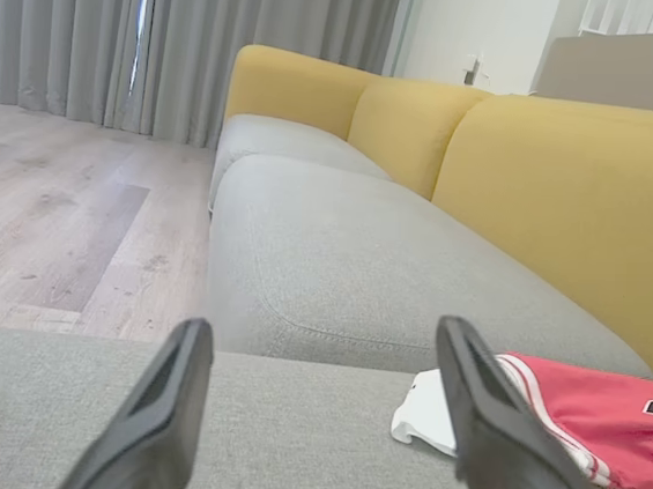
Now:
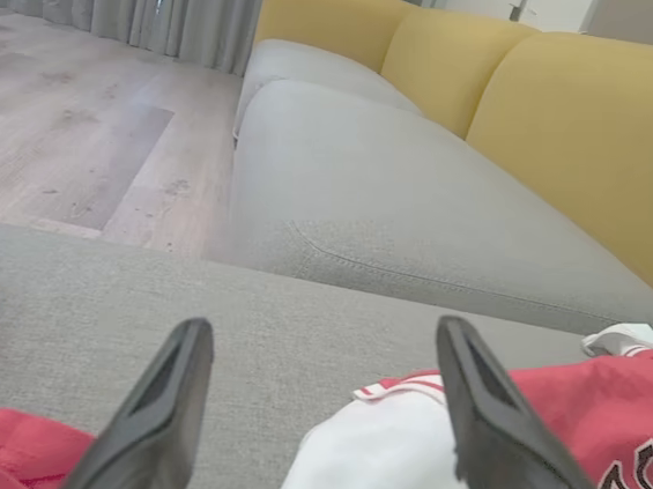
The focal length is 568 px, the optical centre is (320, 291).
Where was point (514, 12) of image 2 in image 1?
[468, 76]
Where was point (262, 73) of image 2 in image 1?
[234, 148]
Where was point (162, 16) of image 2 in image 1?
[134, 98]
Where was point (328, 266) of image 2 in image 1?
[301, 339]
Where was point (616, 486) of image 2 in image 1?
out of view
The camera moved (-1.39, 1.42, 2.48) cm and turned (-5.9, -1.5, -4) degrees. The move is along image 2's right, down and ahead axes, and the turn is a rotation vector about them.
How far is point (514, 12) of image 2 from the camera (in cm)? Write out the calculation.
Same point in image 1: (468, 76)
Lens distortion: small
Corrected for the turn = (468, 76) rotated by (5.9, 1.5, 4) degrees = (509, 16)
Parallax in x = 509 − 514 = -5 px, too small to triangulate
Depth ≈ 216.8 cm
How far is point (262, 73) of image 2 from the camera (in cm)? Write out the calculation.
Same point in image 1: (234, 148)
Lens distortion: small
Corrected for the turn = (234, 148) rotated by (5.9, 1.5, 4) degrees = (259, 79)
Parallax in y = 79 − 73 = 6 px, too small to triangulate
Depth ≈ 167.8 cm
